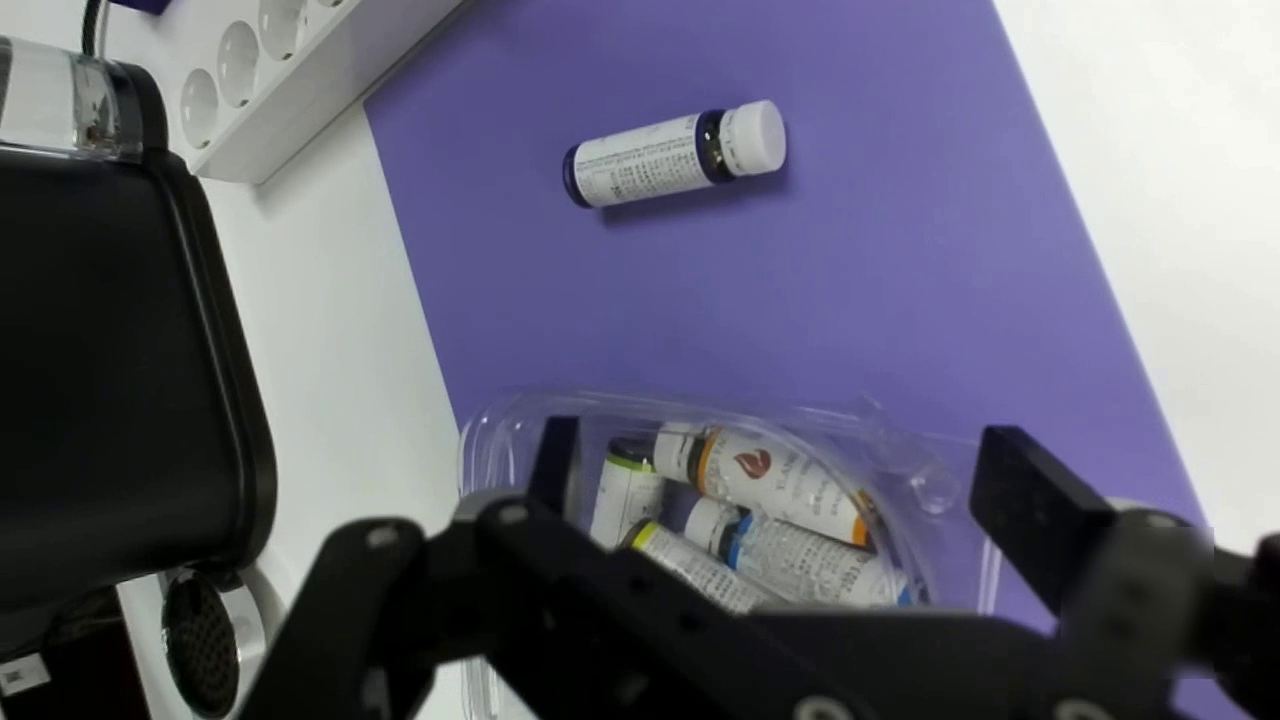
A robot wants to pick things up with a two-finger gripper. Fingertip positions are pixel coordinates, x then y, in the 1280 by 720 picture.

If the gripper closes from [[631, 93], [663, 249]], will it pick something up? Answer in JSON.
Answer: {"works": true}

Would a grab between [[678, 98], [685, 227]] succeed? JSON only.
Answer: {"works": true}

